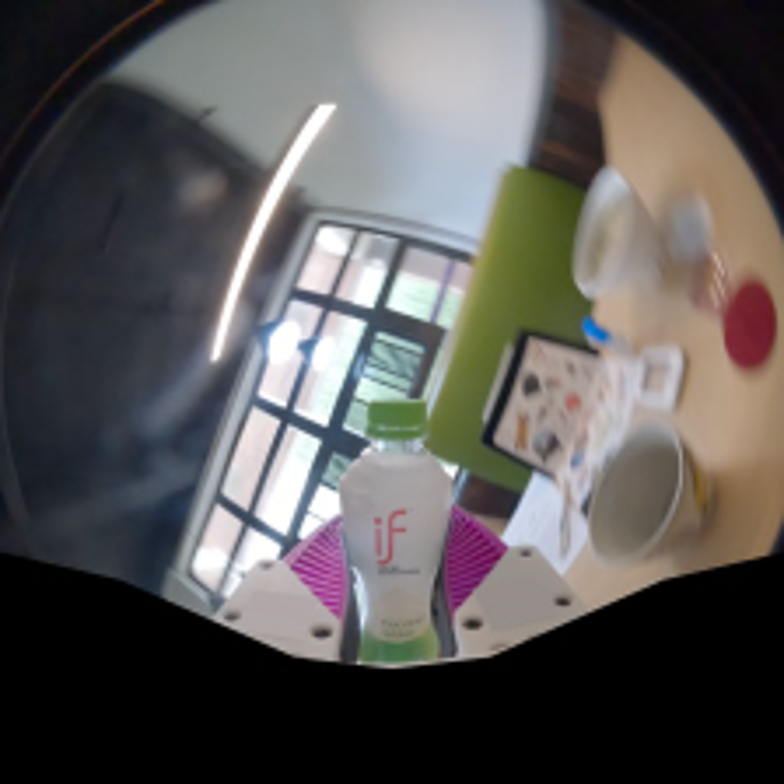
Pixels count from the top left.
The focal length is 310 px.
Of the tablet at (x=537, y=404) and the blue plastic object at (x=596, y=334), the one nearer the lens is the blue plastic object.
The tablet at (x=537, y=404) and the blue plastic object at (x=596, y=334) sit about 19.9 cm from each other.
